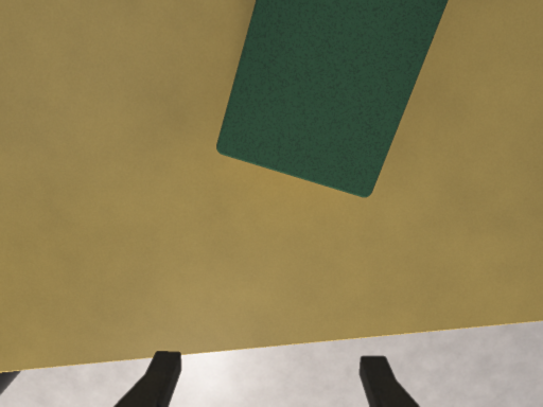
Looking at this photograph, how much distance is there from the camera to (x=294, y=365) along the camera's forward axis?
1.010 m

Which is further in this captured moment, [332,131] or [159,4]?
[159,4]

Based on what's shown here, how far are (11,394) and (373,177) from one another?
121.6 centimetres

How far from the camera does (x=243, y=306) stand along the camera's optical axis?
0.799 feet

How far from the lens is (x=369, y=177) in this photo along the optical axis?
180 mm

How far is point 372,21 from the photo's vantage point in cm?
16.2

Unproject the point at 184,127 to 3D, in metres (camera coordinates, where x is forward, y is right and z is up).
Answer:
(0.213, -0.046, 0.040)

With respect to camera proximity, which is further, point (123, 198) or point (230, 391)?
point (230, 391)

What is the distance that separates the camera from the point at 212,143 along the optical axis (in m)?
0.215

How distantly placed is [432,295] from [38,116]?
0.244 meters

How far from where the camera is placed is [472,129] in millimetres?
215

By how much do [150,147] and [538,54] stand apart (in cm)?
20.7

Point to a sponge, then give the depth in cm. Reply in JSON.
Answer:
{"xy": [327, 86], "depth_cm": 16.9}

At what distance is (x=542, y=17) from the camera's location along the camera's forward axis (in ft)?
0.654

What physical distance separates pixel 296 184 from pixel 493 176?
109 millimetres

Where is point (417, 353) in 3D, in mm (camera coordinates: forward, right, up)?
(1004, 365, -376)

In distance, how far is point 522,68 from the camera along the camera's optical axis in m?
0.206
